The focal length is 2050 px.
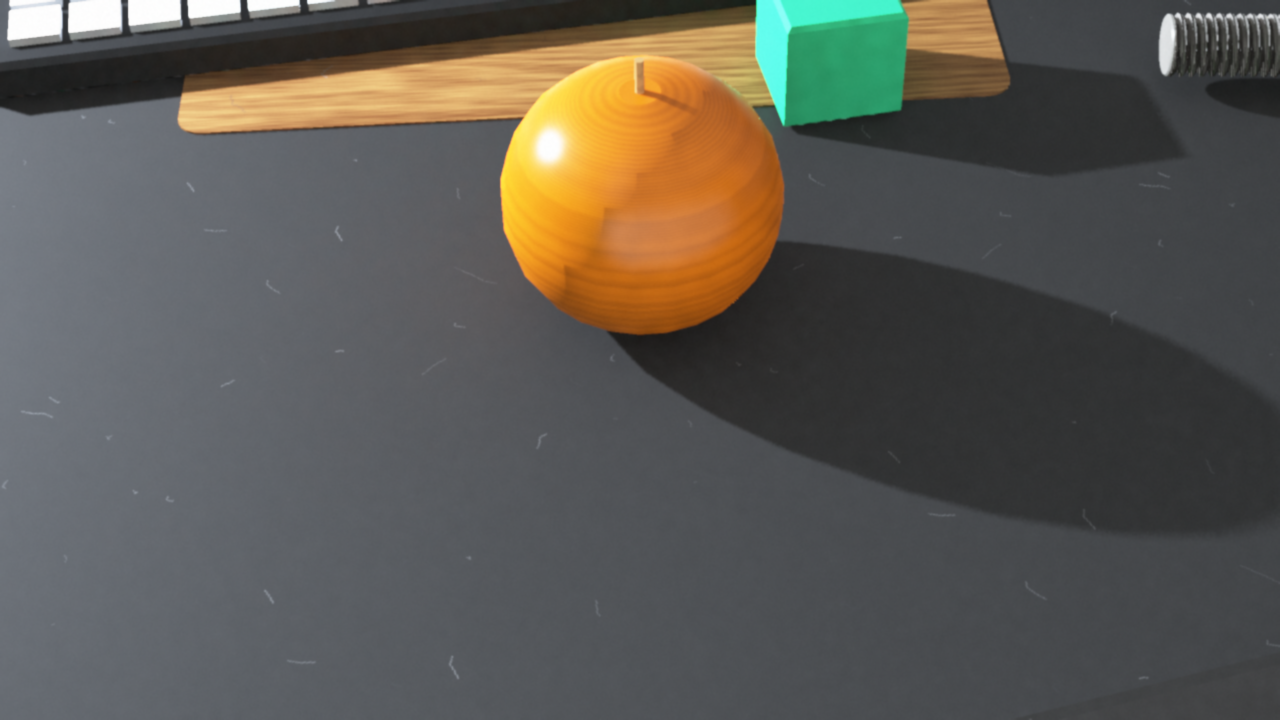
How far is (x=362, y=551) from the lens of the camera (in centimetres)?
52.1

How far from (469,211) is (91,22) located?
14.6 centimetres

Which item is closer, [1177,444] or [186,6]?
[1177,444]

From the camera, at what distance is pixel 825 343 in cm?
57.1

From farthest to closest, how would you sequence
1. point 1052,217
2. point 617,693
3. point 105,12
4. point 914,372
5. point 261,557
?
point 105,12, point 1052,217, point 914,372, point 261,557, point 617,693

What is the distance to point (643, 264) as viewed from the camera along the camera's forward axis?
530mm

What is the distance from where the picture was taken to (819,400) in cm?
55.6

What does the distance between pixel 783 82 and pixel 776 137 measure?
1.8 cm

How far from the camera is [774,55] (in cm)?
63.5

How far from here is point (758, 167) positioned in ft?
1.773

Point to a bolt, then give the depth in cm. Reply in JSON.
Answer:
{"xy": [1220, 45], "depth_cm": 63.3}

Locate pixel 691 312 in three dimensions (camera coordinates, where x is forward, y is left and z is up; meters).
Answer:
(0.547, -0.014, 0.013)

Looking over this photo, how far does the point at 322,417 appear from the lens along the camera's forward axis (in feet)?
1.820

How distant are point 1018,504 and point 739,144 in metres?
0.118

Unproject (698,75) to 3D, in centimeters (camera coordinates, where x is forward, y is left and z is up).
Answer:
(54.9, -1.6, 7.6)

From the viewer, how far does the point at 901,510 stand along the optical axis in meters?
0.527

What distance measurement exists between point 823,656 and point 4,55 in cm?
33.6

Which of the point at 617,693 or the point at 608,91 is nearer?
the point at 617,693
